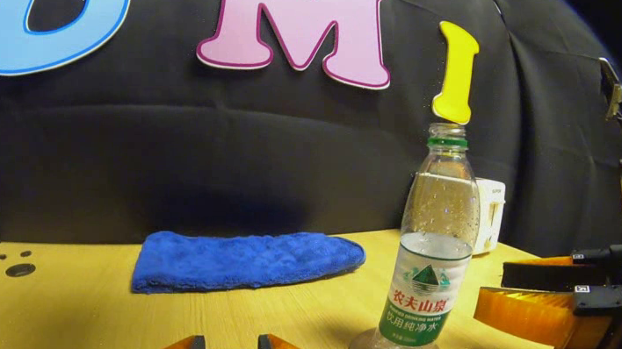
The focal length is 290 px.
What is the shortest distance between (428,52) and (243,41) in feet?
1.31

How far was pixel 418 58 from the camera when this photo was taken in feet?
1.69

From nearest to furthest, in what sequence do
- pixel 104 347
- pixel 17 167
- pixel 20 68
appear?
1. pixel 104 347
2. pixel 20 68
3. pixel 17 167

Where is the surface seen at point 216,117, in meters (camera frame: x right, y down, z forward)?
(-0.129, -0.095, 0.378)

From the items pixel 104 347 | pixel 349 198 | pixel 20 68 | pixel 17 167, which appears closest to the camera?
pixel 104 347

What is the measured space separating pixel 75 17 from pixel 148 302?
1.502 feet

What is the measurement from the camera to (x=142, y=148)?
345 millimetres

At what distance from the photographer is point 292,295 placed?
309mm

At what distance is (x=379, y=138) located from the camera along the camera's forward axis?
51.8 centimetres

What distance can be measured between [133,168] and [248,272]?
0.24 meters

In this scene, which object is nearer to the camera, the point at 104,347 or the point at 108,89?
the point at 104,347

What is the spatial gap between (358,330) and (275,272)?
0.15 m

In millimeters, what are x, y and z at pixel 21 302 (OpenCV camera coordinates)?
(-311, 158, 152)

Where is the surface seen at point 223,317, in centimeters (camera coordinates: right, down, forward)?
(-8.2, 16.7, 24.2)

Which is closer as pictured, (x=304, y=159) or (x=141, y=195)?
(x=141, y=195)

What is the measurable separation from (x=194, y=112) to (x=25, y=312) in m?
0.37

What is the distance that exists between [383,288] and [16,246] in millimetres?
636

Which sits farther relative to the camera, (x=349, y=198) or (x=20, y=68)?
(x=349, y=198)

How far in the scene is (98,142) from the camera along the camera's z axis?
0.31 meters

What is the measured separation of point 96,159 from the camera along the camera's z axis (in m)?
0.32

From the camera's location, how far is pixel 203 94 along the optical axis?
0.36m

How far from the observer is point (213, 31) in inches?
13.44

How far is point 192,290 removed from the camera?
11.36 inches
